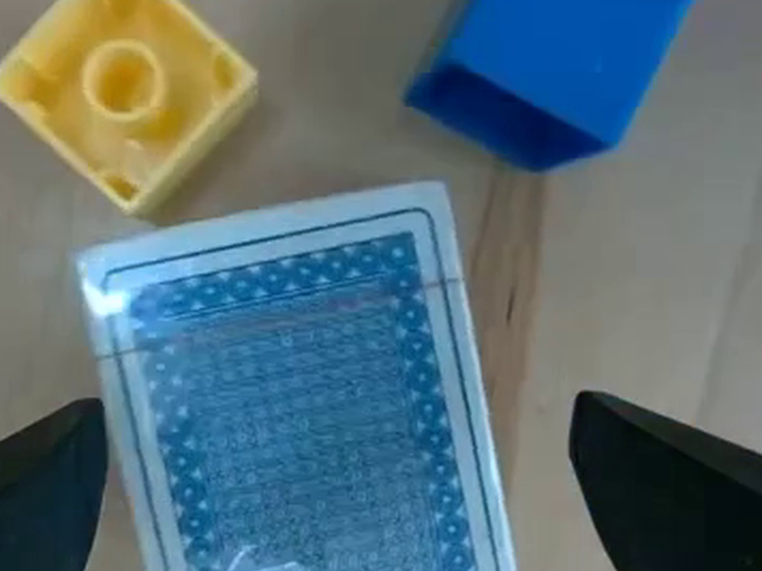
Q1. On the screen, which way vertically is the yellow block seen at (123, 75) from the blue-backed picture card seen at (294, 439)? Up or down?
A1. Up.

Q2. Image-frame direction for moving the blue block seen at (574, 43) into line with the gripper: left or right?
A2. Left.

Q3. in the photo, does the blue-backed picture card seen at (294, 439) have to go down or up to get to the blue block seen at (574, 43)?
A3. Up.

Q4. The yellow block seen at (123, 75) doesn't move. Which way, right or left, does the blue block seen at (574, 43) need to travel in the image to reach it?
A4. Left.

Q5. Would a person carrying the blue block seen at (574, 43) over to the blue-backed picture card seen at (294, 439) have to move it toward the right or the left side of the photo?
A5. Left.

